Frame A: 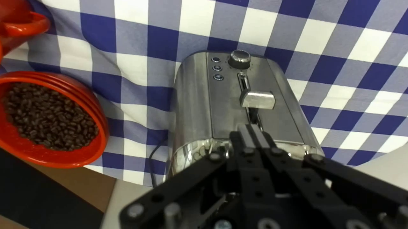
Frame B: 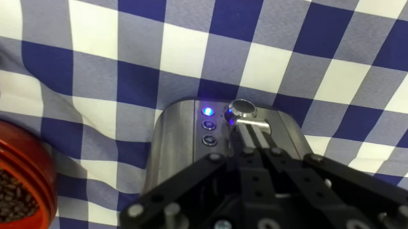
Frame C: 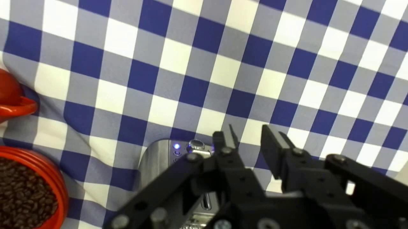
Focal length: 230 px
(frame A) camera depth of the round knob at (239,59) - 28 centimeters
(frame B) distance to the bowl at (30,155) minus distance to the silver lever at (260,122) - 4 centimeters
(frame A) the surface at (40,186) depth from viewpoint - 71 centimeters
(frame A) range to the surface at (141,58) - 33 centimeters
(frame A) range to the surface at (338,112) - 40 centimeters
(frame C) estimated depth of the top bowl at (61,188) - 34 centimeters
